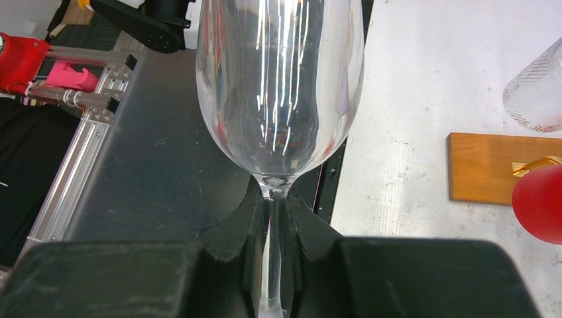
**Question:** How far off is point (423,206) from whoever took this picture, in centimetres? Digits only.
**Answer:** 49.9

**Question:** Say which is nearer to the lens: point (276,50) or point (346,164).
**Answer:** point (276,50)

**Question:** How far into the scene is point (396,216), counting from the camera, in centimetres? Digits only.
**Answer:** 50.3

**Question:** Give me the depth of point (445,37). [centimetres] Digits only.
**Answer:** 58.9

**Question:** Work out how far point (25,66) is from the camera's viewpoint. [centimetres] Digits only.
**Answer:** 72.0

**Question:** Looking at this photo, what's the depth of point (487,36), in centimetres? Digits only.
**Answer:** 57.3

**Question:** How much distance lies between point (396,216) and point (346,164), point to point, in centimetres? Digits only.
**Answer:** 12.7

